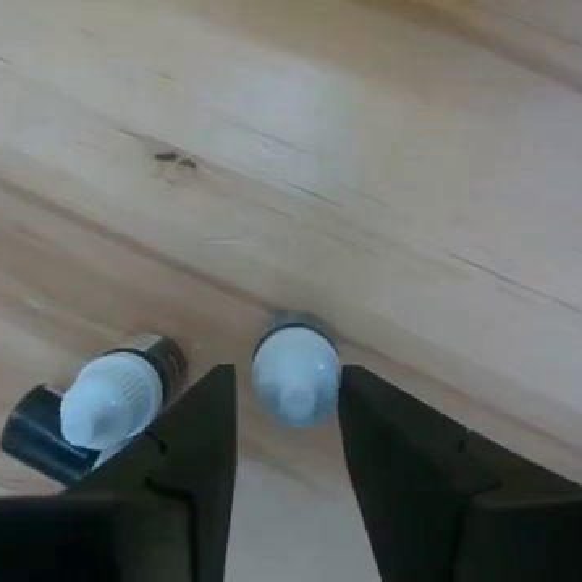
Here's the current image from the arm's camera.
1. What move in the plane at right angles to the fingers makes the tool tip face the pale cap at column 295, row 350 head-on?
right 0.1 in, then up 0.2 in
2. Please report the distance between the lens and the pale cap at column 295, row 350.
4.4 in
